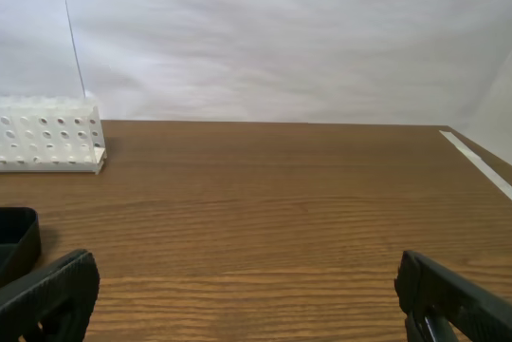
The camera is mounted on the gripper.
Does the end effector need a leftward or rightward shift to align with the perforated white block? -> left
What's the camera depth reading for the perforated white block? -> about 0.403 m
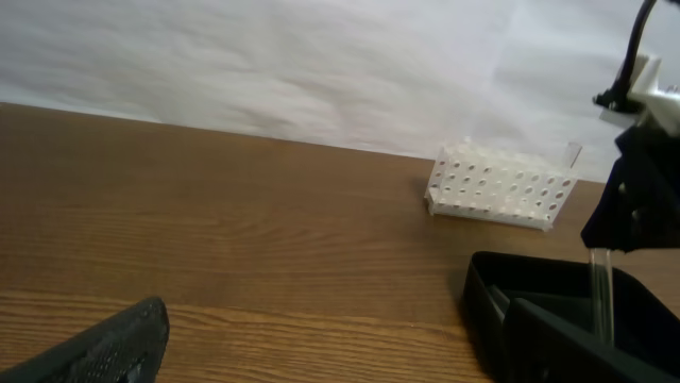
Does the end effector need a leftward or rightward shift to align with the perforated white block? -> right
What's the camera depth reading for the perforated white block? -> about 0.472 m
